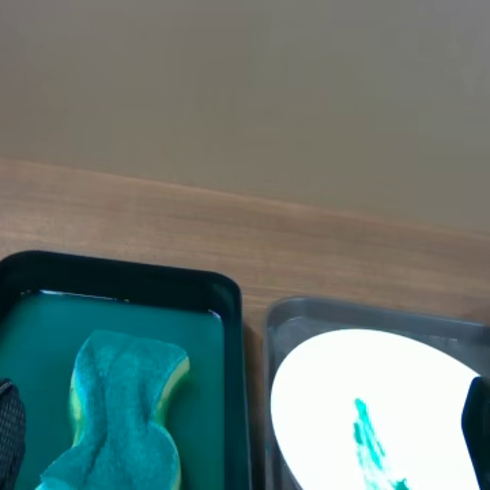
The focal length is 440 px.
1. Up or down, and how much, to bring the fingers in line with the sponge at <125, 417> in the wrist camera picture?
Options: 12.3 centimeters down | 12.3 centimeters up
12.3 centimeters down
2. Would a 7 centimeters advance of the TCP along its approach vector fall short of the sponge at <125, 417>?
Options: Yes | No
Yes
3. Which way to the sponge at <125, 417> from the tool tip, left or right?
Options: left | right
left
